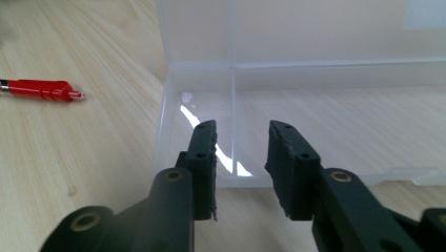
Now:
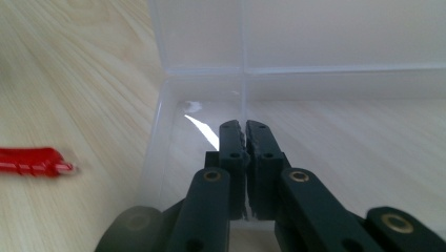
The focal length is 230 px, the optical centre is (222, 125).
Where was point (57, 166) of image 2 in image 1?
[69, 93]
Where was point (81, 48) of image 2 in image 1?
[90, 18]
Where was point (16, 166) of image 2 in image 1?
[39, 91]
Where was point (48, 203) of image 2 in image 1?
[61, 118]
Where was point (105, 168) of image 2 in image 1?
[104, 99]
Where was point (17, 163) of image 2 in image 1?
[40, 89]
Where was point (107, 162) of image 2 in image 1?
[106, 95]
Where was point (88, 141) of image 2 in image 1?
[92, 81]
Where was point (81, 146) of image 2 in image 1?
[87, 84]
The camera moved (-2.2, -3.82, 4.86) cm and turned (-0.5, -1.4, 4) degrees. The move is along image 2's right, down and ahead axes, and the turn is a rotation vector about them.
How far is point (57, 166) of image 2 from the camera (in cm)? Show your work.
Match in image 1: (69, 93)
Lens distortion: small
Without the rotation = (69, 93) rotated by (0.5, 1.4, -4) degrees = (75, 102)
Shift in y = 102 - 166 = -64 px
Pixels from centre = 102 - 125 = -23 px
Depth = (focal length * move down - pixels from centre * move ahead) / shift = (230 * (-3.82) - (-23) * 4.86) / (-64) = (-878.6 - (-111.78)) / (-64) = -766.82 / (-64) = 12.0 cm
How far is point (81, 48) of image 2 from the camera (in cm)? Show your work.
Match in image 1: (90, 18)
Lens distortion: small
Without the rotation = (90, 18) rotated by (0.5, 1.4, -4) degrees = (90, 26)
Shift in y = 26 - 48 = -22 px
Pixels from centre = 26 - 125 = -99 px
Depth = (focal length * move down - pixels from centre * move ahead) / shift = (230 * (-3.82) - (-99) * 4.86) / (-22) = (-878.6 - (-481.14)) / (-22) = -397.46 / (-22) = 18.1 cm
